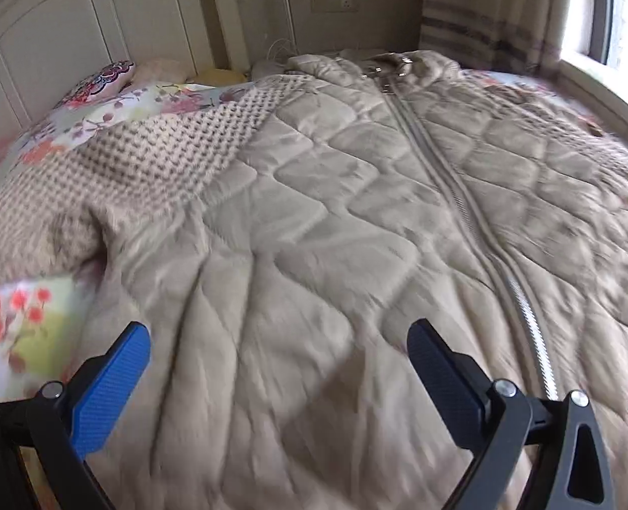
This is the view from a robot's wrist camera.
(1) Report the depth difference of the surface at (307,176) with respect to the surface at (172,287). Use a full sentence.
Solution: Depth-wise, the surface at (307,176) exceeds the surface at (172,287) by 73 mm.
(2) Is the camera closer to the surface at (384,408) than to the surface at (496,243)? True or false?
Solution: true
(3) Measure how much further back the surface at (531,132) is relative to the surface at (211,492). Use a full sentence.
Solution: Seen from the camera, the surface at (531,132) lies further off than the surface at (211,492) by about 167 mm.
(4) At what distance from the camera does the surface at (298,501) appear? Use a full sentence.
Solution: From the lens, the surface at (298,501) is about 97 mm away.
